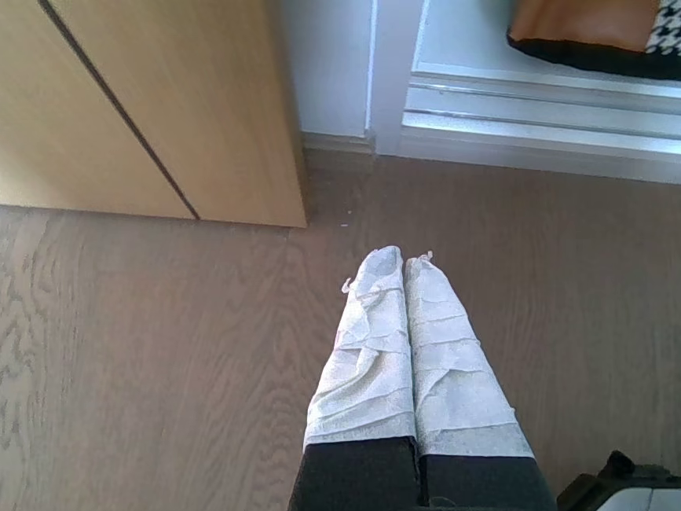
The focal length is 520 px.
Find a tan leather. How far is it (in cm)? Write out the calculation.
Pixel: (580, 24)
Endpoints: (511, 25), (653, 25)
Span in pixels = 653 − 511 = 142 px
Actual span ≈ 18.2 cm
Distance from the camera = focal length × actual span ÷ span in pixels = 520 × 18.2 ÷ 142 = 66.6 cm
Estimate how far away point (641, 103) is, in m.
0.748
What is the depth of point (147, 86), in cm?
44.5
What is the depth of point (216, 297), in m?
0.732
